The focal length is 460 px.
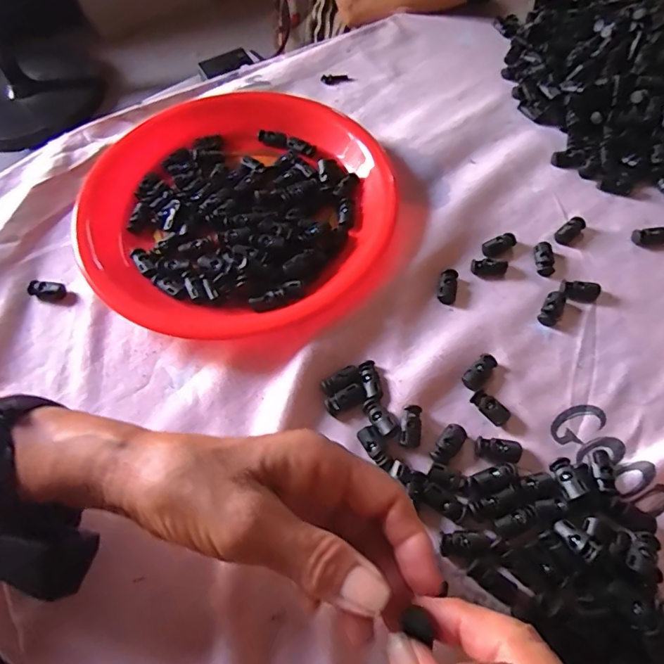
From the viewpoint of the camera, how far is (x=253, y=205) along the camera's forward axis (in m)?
0.38

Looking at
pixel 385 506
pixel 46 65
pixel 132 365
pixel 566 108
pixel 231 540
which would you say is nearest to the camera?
pixel 231 540

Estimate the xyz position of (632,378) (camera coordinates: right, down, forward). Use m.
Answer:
(0.209, 0.032, 0.321)

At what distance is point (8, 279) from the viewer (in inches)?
14.42

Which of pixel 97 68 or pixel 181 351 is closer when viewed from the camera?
pixel 181 351

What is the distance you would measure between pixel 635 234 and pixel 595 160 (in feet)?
0.28

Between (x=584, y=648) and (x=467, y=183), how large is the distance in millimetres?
340

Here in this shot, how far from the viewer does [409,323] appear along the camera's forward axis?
345 mm

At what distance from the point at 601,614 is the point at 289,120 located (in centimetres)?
43.4

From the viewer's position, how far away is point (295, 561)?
0.18 meters

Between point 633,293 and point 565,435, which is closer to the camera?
point 565,435

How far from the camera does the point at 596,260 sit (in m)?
0.37

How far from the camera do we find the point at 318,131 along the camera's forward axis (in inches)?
16.71

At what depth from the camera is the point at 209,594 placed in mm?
264

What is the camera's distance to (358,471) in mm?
211

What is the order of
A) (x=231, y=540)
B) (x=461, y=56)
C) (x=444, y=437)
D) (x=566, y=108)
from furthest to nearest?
(x=461, y=56) > (x=566, y=108) > (x=444, y=437) > (x=231, y=540)

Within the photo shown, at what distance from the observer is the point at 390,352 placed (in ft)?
1.10

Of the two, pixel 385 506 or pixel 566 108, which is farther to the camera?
pixel 566 108

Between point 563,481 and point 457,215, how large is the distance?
0.22 m

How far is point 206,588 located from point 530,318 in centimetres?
28.3

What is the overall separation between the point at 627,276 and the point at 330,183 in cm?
25.1

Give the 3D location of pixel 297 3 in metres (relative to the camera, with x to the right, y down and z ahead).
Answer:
(-0.060, -0.577, 0.808)

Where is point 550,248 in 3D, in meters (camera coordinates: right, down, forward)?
(0.174, -0.066, 0.367)
